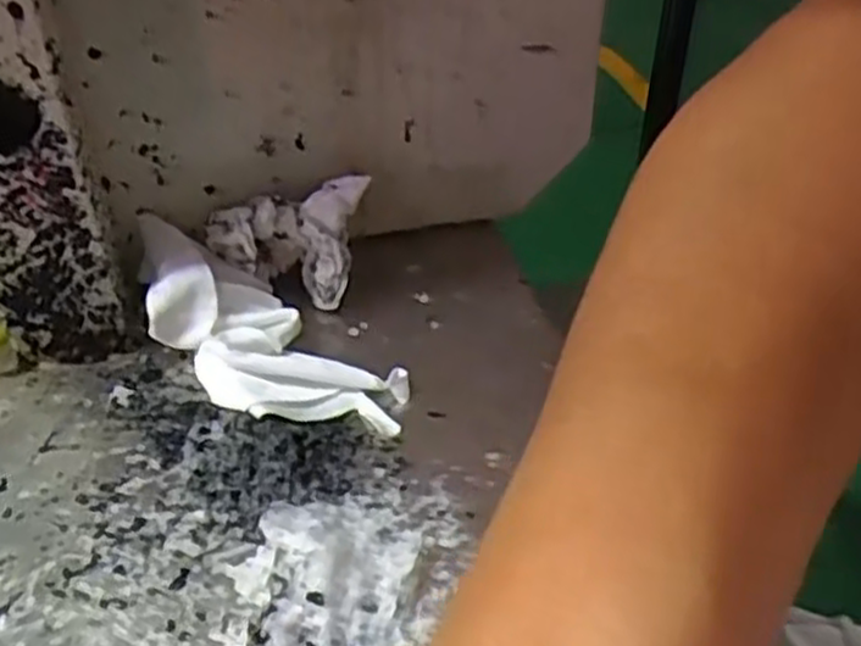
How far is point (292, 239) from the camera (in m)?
0.34
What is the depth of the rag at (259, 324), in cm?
32.3
